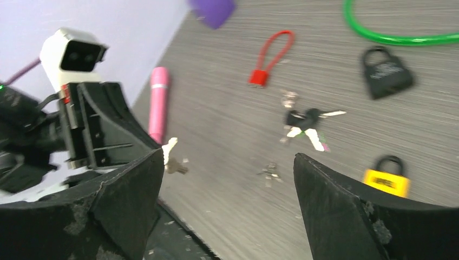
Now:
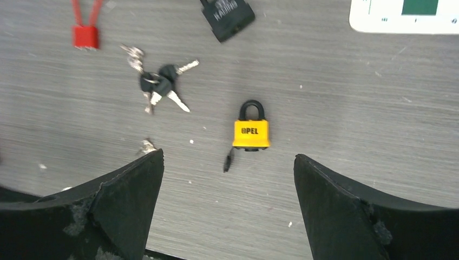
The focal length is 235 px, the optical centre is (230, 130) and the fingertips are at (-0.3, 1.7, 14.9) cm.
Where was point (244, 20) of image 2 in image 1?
[403, 83]
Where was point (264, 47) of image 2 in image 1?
[420, 112]
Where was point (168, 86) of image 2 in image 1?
[309, 124]
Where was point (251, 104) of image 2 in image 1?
[391, 160]
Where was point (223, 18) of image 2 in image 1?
[382, 79]
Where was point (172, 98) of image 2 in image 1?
[309, 136]
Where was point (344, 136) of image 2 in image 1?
out of view
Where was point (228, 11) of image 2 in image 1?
[389, 74]
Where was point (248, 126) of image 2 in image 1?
[383, 177]
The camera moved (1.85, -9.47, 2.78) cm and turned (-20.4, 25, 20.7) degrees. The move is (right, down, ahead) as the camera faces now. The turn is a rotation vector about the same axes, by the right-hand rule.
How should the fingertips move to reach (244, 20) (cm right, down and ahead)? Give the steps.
Same point in image 1: (403, 83)
Lens distortion: small
With the camera's turn undone = (403, 83) rotated by (20.4, -25, -20.7) degrees = (254, -39)
Parallax in y = -39 − 20 = -59 px
Pixels from centre = -39 − 130 = -169 px
Depth = (focal length × move down − pixels from centre × move ahead) / parallax = (235 × (-9.47) − (-169) × 2.78) / (-59) = (-2225.45 − (-469.82)) / (-59) = -1755.63 / (-59) = 29.8 cm
Right of the camera ≈ 1.8 cm
Down from the camera ≈ -14.1 cm
From the fingertips = (right, down, depth) − fingertips = (1.8, -14.1, 29.8) − (-0.3, 1.7, 14.9) = (2.1, -15.8, 14.9) cm
Between the fingers? no
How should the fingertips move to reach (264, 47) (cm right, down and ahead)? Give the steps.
Same point in image 1: (420, 112)
Lens distortion: small
With the camera's turn undone = (420, 112) rotated by (20.4, -25, -20.7) degrees = (272, -10)
Parallax in y = -10 − 47 = -57 px
Pixels from centre = -10 − 130 = -140 px
Depth = (focal length × move down − pixels from centre × move ahead) / parallax = (235 × (-9.47) − (-140) × 2.78) / (-57) = (-2225.45 − (-389.2)) / (-57) = -1836.25 / (-57) = 32.2 cm
Right of the camera = (x − centre x) × depth / focal length = (264 − 230) × 32.2 / 235 = 4.7 cm
Down from the camera = (y − centre y) × depth / focal length = (47 − 130) × 32.2 / 235 = -11.4 cm
From the fingertips = (right, down, depth) − fingertips = (4.7, -11.4, 32.2) − (-0.3, 1.7, 14.9) = (5.0, -13.1, 17.3) cm
Between the fingers? no
